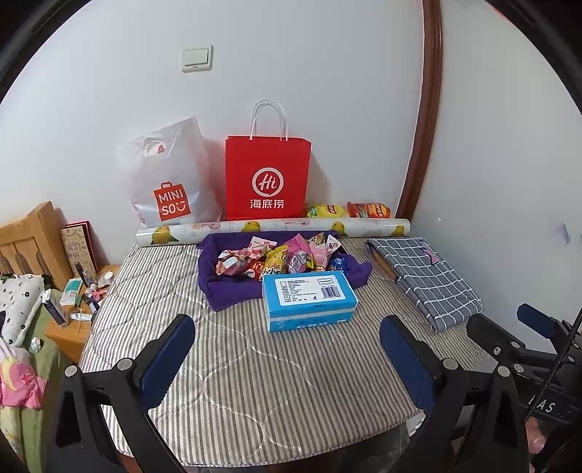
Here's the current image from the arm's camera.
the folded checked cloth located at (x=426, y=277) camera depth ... 492 mm
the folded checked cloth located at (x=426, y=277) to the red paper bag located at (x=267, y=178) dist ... 491 mm
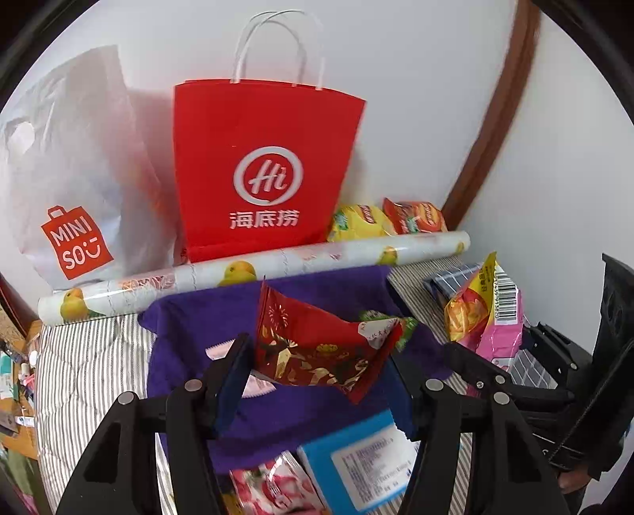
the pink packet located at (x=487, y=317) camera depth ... 125 mm
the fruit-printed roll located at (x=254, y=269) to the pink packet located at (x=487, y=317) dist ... 262 mm
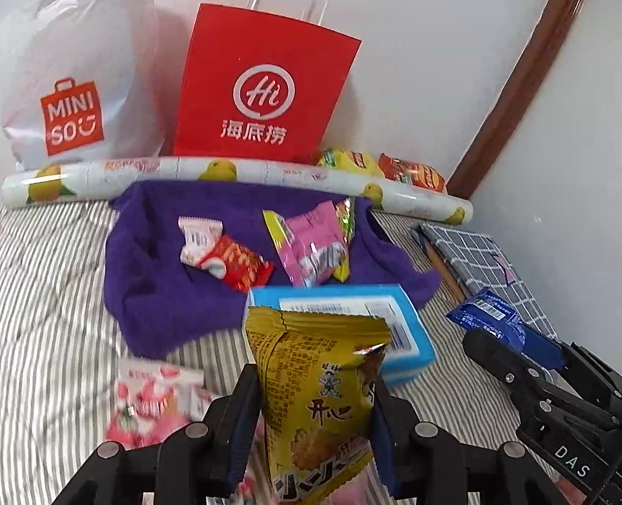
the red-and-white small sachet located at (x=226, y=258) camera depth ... 287 mm
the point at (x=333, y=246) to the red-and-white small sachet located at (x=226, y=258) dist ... 110 mm
